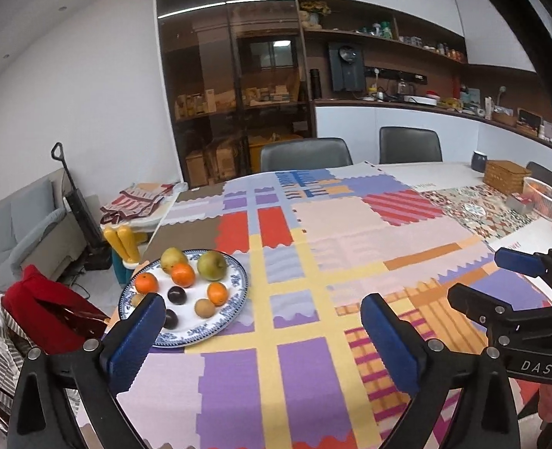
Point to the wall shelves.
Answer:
(413, 40)

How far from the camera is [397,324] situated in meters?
0.079

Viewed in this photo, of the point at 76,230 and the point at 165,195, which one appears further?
the point at 76,230

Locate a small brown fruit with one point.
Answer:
[136,299]

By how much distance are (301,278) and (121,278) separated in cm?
150.2

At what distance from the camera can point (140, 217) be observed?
1.229 m

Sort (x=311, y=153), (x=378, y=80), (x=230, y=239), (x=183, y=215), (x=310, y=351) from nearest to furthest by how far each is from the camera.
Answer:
(x=310, y=351), (x=230, y=239), (x=183, y=215), (x=311, y=153), (x=378, y=80)

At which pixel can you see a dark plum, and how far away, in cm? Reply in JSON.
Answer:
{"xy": [171, 319], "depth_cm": 28.3}

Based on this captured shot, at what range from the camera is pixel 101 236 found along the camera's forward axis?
1.655 m

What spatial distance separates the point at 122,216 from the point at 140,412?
1315 millimetres

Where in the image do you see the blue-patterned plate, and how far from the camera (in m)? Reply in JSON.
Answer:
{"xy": [237, 274], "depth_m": 0.374}

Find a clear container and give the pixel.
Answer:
(544, 201)

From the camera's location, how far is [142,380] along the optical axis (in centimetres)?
21.4

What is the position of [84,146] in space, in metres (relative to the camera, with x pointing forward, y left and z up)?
(1.385, 1.537, 0.648)

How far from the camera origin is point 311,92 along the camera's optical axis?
4.597 ft

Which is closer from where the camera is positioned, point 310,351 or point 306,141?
point 310,351

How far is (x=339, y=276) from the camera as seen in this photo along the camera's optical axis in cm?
36.3

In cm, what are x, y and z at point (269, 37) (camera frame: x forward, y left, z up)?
(111.1, 2.2, 112.9)

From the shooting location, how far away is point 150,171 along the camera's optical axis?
1.615 m

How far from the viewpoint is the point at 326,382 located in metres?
0.214

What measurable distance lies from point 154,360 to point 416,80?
2.338 m

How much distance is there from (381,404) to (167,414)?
231 millimetres
